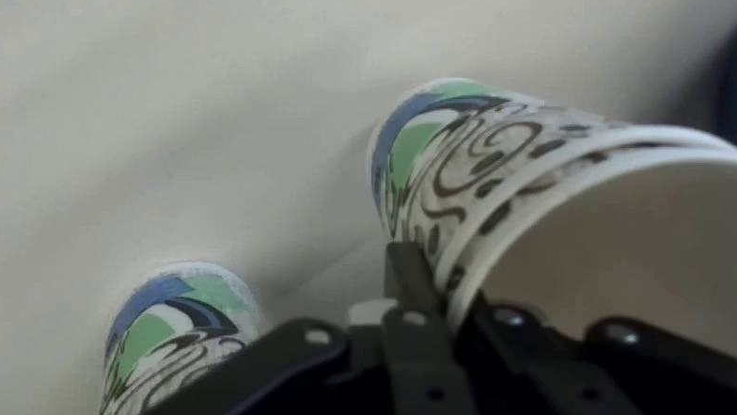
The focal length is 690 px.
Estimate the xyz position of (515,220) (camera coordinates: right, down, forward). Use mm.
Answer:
(27, 2, 133)

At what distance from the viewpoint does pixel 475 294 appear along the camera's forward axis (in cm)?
14.0

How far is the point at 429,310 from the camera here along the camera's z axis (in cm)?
13.4

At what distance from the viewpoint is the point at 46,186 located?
9.05 inches

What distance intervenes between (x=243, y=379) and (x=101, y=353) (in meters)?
0.184

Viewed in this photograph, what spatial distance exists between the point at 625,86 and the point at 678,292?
0.514 feet

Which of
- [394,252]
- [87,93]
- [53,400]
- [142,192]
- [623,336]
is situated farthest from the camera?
[53,400]

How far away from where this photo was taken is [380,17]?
0.822 ft

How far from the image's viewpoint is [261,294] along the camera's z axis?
0.284m

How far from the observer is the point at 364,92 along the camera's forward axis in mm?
261

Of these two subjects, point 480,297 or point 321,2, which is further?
point 321,2

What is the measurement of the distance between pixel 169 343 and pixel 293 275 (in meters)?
0.082

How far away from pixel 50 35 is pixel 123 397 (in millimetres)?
116

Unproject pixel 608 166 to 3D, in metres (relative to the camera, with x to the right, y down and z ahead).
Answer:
(0.044, -0.008, 0.133)

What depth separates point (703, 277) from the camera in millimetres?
169

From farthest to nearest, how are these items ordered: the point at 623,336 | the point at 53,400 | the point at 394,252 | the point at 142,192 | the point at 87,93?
the point at 53,400 → the point at 142,192 → the point at 87,93 → the point at 394,252 → the point at 623,336

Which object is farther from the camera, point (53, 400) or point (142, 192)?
point (53, 400)

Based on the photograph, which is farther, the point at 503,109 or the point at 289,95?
the point at 289,95

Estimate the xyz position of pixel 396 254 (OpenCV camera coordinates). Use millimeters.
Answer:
(6, 11, 161)

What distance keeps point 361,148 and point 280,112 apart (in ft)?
0.123

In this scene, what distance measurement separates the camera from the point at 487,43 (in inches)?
10.73

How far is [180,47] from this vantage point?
0.227 meters

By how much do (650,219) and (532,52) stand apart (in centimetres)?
12.9
